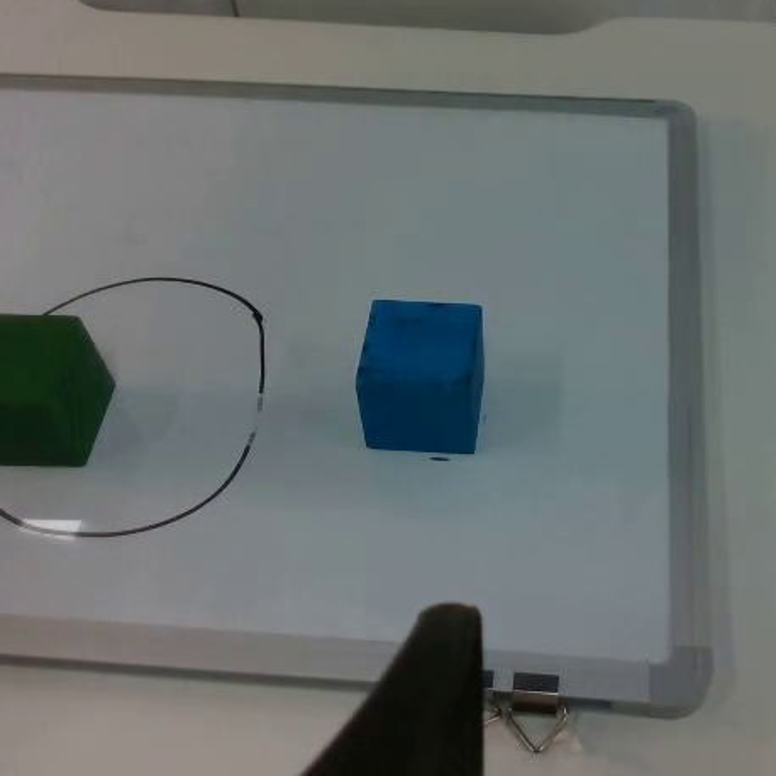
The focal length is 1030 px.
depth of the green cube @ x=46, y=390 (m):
0.43
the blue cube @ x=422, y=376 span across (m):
0.05
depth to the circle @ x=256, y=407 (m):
0.49
